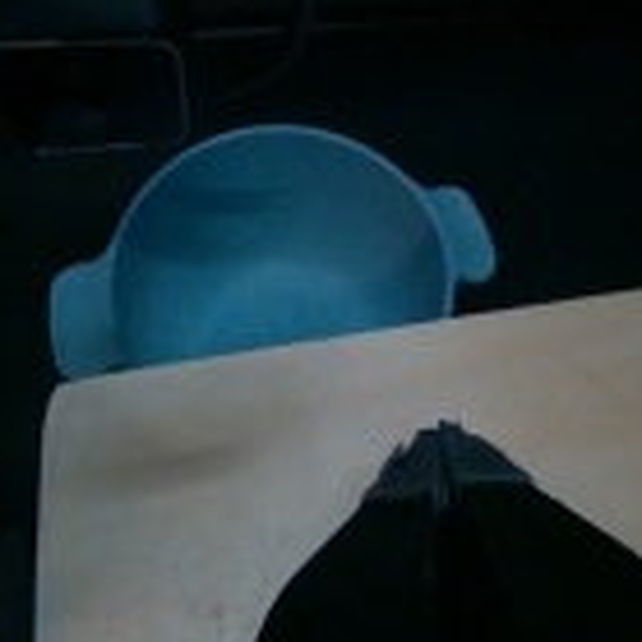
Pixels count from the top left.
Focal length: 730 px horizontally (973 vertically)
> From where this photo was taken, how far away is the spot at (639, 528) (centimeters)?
The spot at (639, 528) sits about 13.9 cm away.
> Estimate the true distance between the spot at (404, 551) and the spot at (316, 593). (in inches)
Roughly 0.5 in in a straight line.
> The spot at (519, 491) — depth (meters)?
0.106 m, roughly.
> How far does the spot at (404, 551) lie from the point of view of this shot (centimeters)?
Roughly 9.4 cm from the viewpoint.
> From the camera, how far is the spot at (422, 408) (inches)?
Maybe 6.1 in.
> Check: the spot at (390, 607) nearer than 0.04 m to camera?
nope
